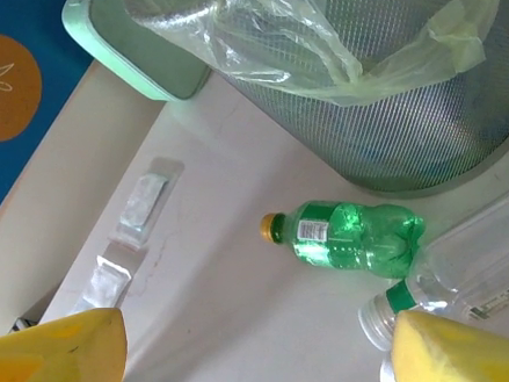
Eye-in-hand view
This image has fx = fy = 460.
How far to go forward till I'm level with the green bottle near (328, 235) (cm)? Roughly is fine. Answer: roughly 26 centimetres
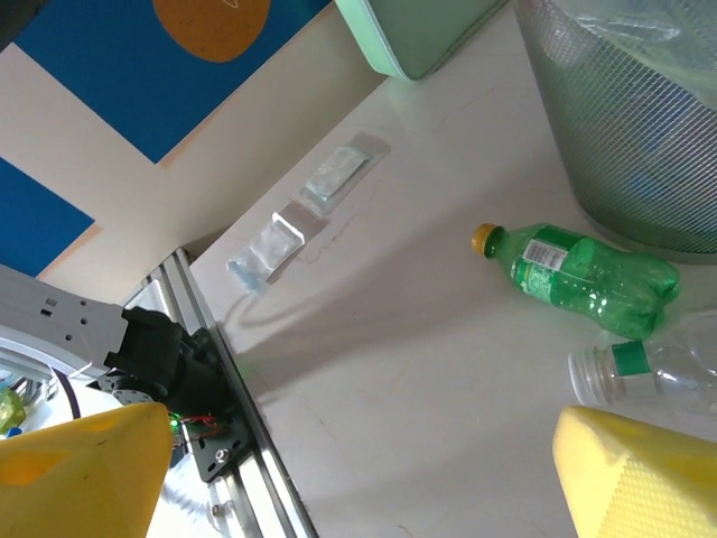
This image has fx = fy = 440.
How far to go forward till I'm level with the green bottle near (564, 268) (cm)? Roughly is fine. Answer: roughly 23 centimetres
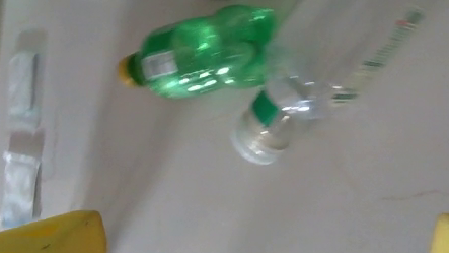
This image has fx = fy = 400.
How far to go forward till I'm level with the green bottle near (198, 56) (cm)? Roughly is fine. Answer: roughly 20 centimetres
